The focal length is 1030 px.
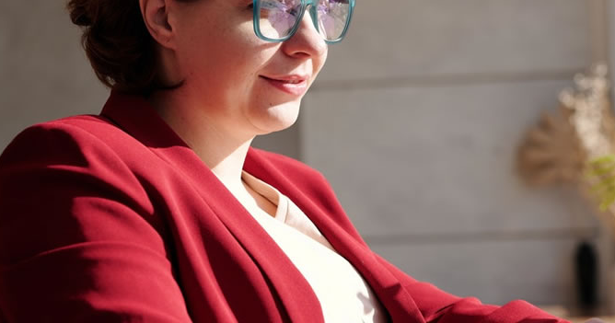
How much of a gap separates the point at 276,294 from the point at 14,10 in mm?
4472

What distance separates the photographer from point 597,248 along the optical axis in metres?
4.65

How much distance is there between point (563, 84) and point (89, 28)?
11.4ft

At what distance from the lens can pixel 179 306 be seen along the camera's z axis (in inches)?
41.2

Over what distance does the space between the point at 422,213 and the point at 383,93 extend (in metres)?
0.59

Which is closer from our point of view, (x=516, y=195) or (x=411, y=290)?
(x=411, y=290)

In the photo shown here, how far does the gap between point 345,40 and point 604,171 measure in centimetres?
213

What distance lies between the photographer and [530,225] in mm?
4704

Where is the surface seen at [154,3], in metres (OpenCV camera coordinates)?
(-0.21, -0.22, 1.46)

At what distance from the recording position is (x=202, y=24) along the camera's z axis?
1.42 metres

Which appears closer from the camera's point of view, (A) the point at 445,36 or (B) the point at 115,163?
(B) the point at 115,163

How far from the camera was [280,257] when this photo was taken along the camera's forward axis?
127 cm

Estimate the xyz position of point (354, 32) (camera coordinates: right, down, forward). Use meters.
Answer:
(0.22, -0.60, 4.80)

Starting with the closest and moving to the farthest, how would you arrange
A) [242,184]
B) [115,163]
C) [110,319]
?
[110,319], [115,163], [242,184]

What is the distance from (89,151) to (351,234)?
605 mm

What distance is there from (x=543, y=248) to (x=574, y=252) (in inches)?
5.6

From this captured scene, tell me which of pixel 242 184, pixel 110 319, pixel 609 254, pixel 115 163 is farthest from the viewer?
pixel 609 254

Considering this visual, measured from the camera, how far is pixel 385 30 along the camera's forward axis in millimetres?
4817

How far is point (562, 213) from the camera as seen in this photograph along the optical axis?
185 inches

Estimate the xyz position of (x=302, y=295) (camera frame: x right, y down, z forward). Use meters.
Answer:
(-0.01, 0.16, 1.25)

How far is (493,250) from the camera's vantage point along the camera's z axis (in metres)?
4.72

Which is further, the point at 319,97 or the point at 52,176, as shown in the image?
the point at 319,97

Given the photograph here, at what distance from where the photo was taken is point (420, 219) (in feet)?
15.6
